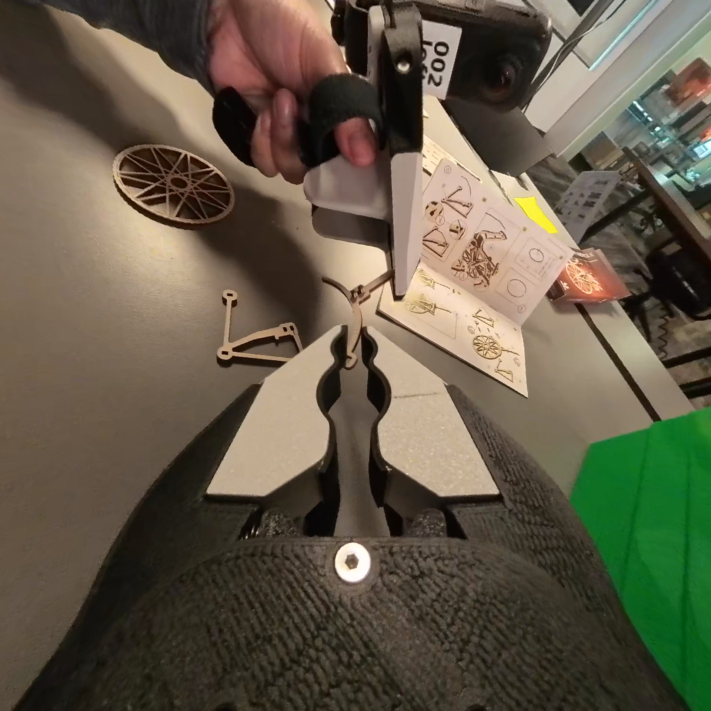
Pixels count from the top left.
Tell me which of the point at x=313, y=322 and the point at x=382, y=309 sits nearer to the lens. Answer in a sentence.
The closer one is the point at x=313, y=322.

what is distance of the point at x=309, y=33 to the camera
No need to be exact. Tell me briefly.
Depth: 15 centimeters.

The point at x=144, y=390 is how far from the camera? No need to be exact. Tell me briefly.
Around 14 centimeters.

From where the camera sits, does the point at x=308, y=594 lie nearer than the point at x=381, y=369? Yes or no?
yes

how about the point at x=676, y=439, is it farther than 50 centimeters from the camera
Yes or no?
no

